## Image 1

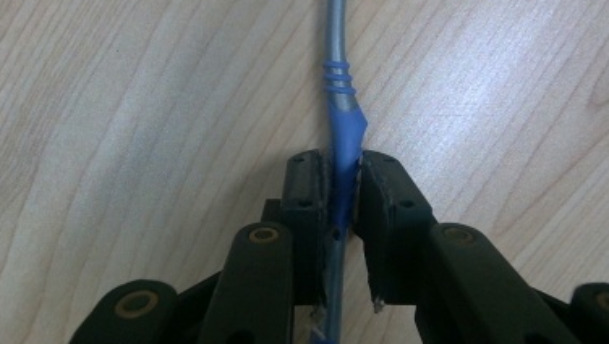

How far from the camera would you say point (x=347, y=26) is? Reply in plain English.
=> Roughly 4.2 in from the viewpoint.
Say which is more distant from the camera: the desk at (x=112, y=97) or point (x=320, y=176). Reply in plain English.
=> I'd go with the desk at (x=112, y=97).
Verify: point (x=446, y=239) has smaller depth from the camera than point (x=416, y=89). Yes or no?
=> yes
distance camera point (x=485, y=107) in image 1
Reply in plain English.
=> 4.3 in from the camera.
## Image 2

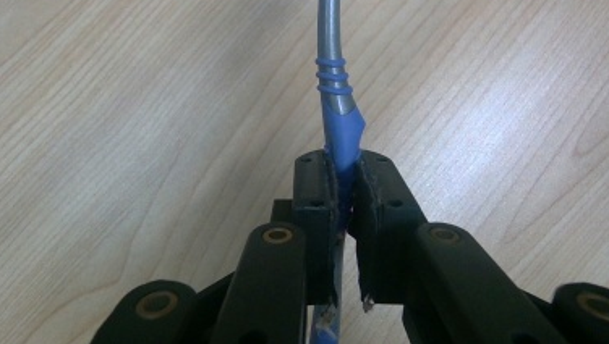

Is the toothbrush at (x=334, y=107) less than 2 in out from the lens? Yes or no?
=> no
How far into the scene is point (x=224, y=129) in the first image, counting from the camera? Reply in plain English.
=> The depth is 4.3 in.
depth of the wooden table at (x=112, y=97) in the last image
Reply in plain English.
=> Depth: 6.0 in.
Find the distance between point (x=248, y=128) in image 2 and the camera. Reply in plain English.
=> 6.0 in, roughly.
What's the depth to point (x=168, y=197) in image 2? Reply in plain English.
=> It's roughly 6.0 in from the lens.
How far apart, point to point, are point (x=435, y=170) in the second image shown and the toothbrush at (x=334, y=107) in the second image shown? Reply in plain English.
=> Just about 3.1 in.
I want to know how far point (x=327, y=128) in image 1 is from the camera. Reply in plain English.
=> Close to 4.1 in.
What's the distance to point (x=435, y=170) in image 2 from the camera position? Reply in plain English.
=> Around 6.0 in.
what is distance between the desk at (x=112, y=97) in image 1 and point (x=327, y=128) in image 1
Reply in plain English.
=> Looks like 2.6 in.
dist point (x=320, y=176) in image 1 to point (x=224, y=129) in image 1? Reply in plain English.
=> It comes to 1.6 in.
